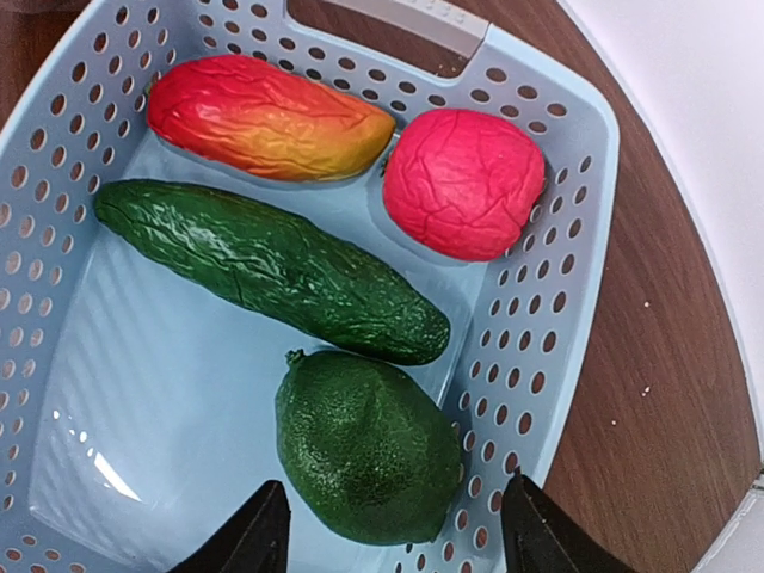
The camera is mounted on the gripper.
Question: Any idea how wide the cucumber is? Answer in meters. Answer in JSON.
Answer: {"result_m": 0.040}

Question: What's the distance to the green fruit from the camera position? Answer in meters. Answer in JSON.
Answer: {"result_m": 0.127}

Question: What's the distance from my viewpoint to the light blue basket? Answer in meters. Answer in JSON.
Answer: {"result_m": 0.139}

